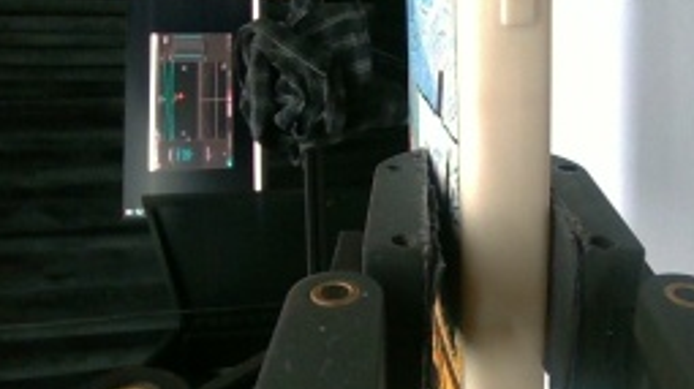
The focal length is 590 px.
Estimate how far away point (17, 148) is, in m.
1.618
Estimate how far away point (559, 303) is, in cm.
8.2
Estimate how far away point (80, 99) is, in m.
1.645
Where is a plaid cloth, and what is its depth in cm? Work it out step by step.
Pixel: (317, 96)
Opposite edges: (240, 96), (374, 51)
Apparent size = sqrt((374 - 240)^2 + (96 - 51)^2) = 141 px
Physical size ≈ 25.4 cm
Distance = focal length * physical size / apparent size = 590 * 25.4 / 141 = 106.3 cm
